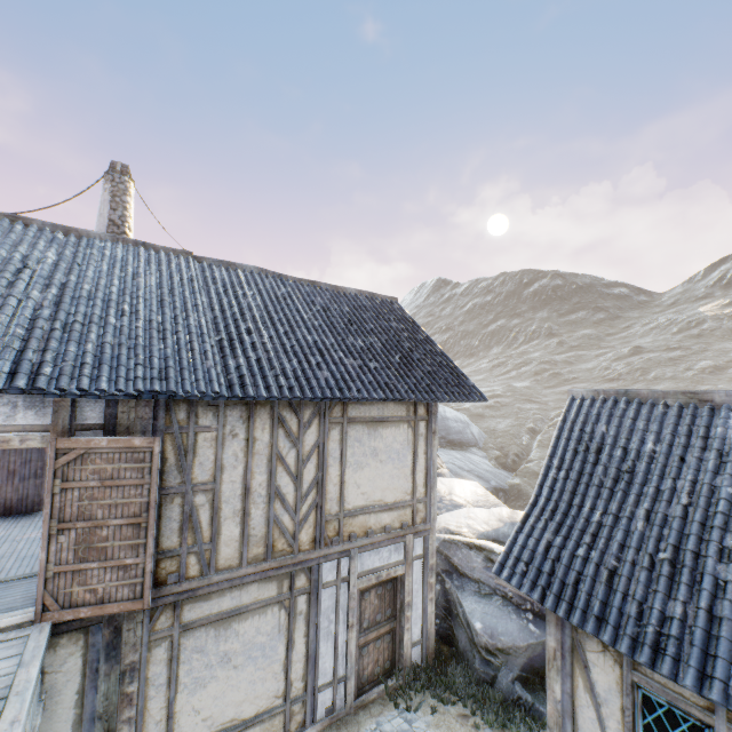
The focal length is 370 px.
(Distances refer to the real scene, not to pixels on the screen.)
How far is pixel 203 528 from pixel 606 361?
69.5 metres

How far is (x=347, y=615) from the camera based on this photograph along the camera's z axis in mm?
6859

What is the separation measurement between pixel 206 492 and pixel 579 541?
5.62 meters

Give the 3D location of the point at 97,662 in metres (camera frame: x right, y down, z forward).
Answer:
(-3.47, 3.84, 4.73)

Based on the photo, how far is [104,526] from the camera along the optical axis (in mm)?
4652

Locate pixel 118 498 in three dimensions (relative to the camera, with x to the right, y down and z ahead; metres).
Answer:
(-3.19, 1.70, 4.71)

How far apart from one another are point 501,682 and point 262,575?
5370 mm

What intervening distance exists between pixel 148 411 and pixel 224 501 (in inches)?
71.2

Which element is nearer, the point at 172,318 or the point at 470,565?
the point at 172,318

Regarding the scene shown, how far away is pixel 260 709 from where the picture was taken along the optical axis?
5.92 meters

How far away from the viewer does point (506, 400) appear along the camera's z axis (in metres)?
50.9

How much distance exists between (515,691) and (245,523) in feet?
20.5

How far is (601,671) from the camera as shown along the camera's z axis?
4.87m

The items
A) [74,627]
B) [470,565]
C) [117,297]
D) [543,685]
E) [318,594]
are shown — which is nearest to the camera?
[74,627]

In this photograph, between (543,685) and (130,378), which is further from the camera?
(543,685)

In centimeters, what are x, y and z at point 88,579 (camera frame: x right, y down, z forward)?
(-346, 266, 457)

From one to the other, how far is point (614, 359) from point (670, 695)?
6739 centimetres

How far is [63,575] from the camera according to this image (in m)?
4.49

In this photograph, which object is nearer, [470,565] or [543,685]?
[543,685]

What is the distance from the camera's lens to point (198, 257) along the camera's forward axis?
830cm

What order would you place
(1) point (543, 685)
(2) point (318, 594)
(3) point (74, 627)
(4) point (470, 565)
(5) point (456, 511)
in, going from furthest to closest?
(5) point (456, 511), (4) point (470, 565), (1) point (543, 685), (2) point (318, 594), (3) point (74, 627)

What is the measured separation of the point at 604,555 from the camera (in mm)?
5074

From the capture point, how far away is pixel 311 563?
21.2ft
